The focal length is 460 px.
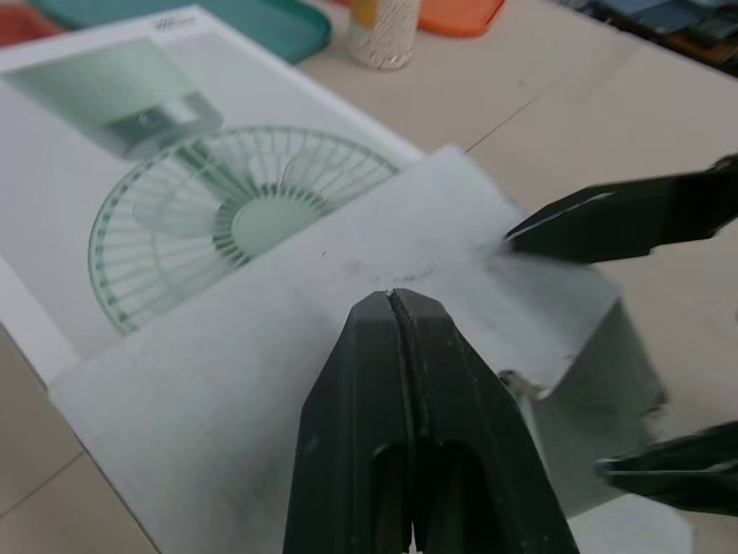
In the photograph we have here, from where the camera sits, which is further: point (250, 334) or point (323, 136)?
point (323, 136)

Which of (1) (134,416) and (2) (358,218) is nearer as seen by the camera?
(1) (134,416)

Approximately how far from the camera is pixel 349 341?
7.3 cm

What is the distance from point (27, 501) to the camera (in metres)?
0.167

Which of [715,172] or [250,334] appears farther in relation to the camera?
[715,172]

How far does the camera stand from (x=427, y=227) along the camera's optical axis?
15.3cm

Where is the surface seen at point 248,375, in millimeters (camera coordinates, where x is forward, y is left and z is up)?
(100, 27, -22)

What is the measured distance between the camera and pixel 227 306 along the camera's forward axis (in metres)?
0.115

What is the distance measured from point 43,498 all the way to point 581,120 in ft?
1.412

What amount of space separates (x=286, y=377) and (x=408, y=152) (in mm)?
118

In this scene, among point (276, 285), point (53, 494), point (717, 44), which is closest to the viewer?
point (276, 285)

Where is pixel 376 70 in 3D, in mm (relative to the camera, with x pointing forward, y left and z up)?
(386, -4, 176)

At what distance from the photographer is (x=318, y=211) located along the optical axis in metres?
0.160

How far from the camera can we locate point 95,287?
0.426 feet

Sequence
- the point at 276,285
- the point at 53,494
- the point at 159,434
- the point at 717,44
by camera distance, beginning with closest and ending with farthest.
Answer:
the point at 159,434
the point at 276,285
the point at 53,494
the point at 717,44

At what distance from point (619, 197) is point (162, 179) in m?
0.153

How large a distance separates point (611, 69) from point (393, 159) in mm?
396

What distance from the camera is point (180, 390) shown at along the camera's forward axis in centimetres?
9.6

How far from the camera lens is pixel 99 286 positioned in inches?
5.13

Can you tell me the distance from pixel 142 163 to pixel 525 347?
144mm

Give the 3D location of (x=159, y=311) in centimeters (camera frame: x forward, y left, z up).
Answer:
(12.8, 6.0, -0.9)

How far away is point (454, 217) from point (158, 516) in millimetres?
124

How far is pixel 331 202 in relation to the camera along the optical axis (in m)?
0.164
